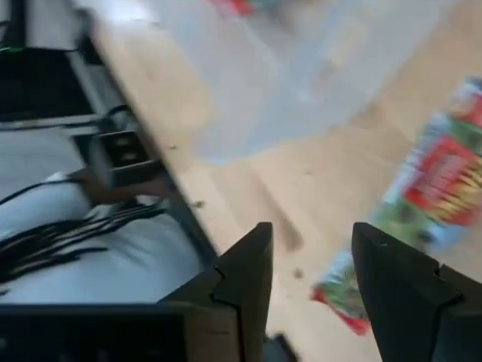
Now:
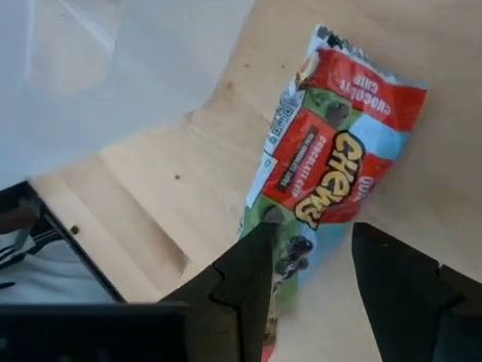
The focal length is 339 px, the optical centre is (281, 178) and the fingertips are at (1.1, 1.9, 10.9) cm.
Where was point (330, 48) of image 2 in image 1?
out of view
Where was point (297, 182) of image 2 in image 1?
[432, 190]
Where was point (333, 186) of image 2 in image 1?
[464, 196]
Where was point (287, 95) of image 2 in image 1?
[433, 121]
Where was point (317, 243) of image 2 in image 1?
[441, 237]
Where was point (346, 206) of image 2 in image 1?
[473, 212]
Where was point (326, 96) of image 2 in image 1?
[468, 125]
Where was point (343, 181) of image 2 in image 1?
[473, 193]
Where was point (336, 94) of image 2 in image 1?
[479, 127]
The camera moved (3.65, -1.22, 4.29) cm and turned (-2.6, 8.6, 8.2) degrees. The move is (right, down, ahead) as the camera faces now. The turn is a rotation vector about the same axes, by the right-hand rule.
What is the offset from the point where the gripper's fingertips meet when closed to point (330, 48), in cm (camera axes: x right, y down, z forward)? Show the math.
Match in image 1: out of view, so can't triangulate
Depth ≈ 9.6 cm
Right of the camera = (x − centre x) × depth / focal length = (330 − 281) × 9.6 / 339 = 1.4 cm
Down from the camera = (y − centre y) × depth / focal length = (48 − 178) × 9.6 / 339 = -3.7 cm
From the fingertips = (right, down, depth) − fingertips = (1.4, -3.7, 9.6) − (1.1, 1.9, 10.9) = (0.3, -5.6, -1.3) cm
Would the fingertips close on that exact spot? no
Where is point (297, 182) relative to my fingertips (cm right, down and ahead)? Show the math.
Match in image 1: (432, 190)
Lens distortion: small
With the camera's turn undone = (432, 190) rotated by (2.6, -8.6, -8.2) degrees = (374, 157)
Disparity in x = 374 − 297 = 77 px
Pixels from centre = 374 − 281 = 93 px
Depth = (focal length × move right − pixels from centre × move ahead) / disparity = (339 × 3.65 − 93 × 4.29) / 77 = (1237.35 − 398.97) / 77 = 838.38 / 77 = 10.9 cm
Right of the camera = (x − centre x) × depth / focal length = (297 − 281) × 10.9 / 339 = 0.5 cm
Down from the camera = (y − centre y) × depth / focal length = (182 − 178) × 10.9 / 339 = 0.1 cm
From the fingertips = (right, down, depth) − fingertips = (0.5, 0.1, 10.9) − (1.1, 1.9, 10.9) = (-0.6, -1.8, 0.0) cm
Would the fingertips close on that exact spot? maybe
